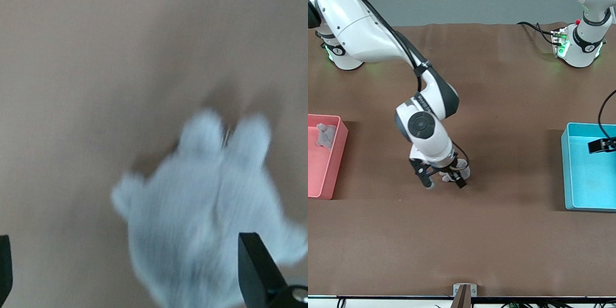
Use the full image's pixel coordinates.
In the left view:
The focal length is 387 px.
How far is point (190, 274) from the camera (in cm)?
21.7
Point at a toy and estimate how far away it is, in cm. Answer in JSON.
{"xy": [203, 218], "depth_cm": 21.9}
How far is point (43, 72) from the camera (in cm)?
25.4
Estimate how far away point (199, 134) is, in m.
0.232
